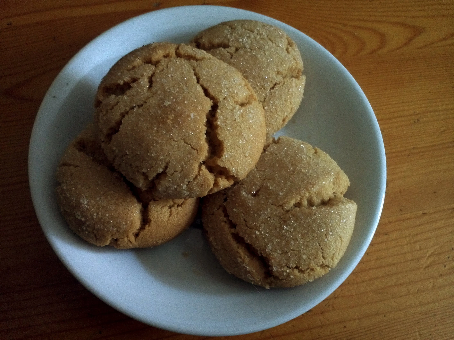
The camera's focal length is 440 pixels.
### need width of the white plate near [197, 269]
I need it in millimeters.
183 millimeters

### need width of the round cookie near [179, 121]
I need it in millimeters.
81 millimeters

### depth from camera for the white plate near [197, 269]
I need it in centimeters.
23.2 centimeters

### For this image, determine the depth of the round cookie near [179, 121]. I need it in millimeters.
199 millimeters

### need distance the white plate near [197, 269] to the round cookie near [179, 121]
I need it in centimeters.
8.1 centimeters

